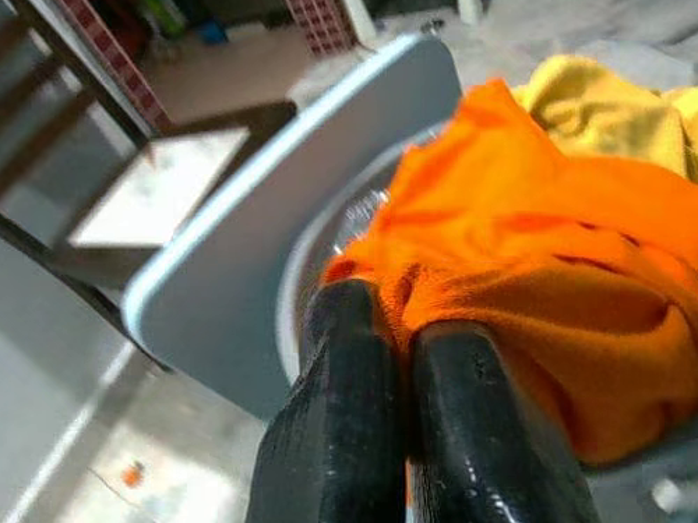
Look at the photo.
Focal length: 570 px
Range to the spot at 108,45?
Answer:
I'd say 114.1 centimetres.
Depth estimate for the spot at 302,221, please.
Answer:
The depth is 46.6 centimetres.
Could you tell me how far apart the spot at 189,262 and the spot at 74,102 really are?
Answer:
Just about 77.0 centimetres.
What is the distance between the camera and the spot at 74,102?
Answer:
Somewhere near 102.8 centimetres.
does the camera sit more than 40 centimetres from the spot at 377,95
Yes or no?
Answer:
Yes
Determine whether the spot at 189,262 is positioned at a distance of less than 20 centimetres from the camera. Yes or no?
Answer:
No
